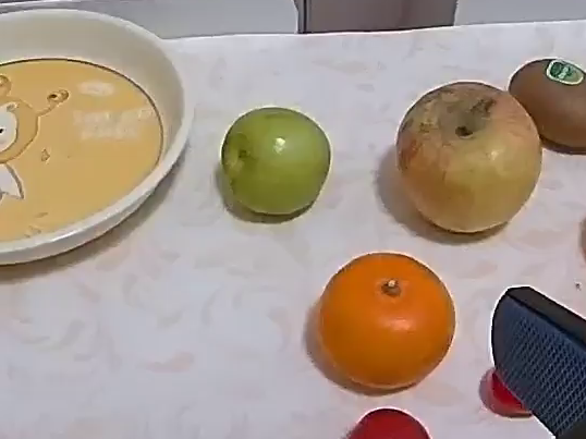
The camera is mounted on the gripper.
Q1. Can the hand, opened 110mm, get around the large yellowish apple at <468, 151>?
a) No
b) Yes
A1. b

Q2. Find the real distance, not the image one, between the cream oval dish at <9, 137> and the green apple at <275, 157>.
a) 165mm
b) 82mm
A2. a

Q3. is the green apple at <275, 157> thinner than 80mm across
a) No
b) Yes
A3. b

